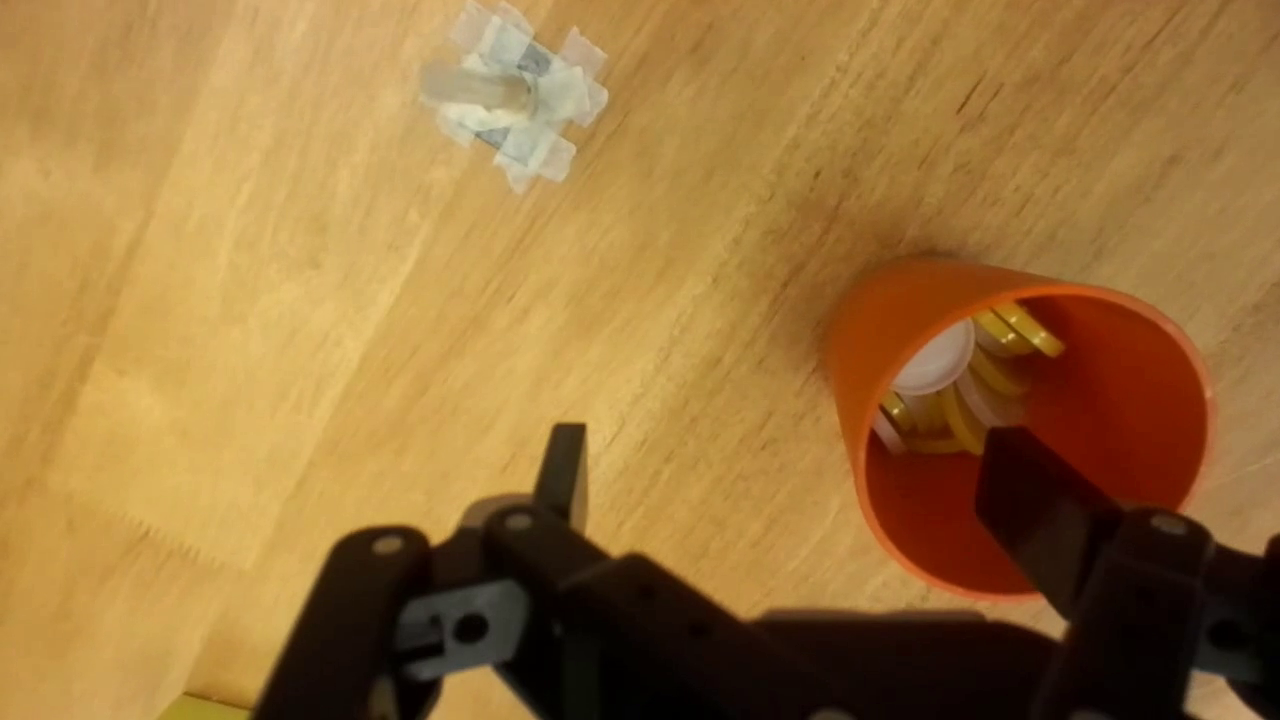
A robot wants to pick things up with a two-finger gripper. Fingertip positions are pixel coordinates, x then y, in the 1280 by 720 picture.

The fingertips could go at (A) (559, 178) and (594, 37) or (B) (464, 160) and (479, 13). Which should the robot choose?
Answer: B

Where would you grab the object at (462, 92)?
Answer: [[471, 145], [477, 30]]

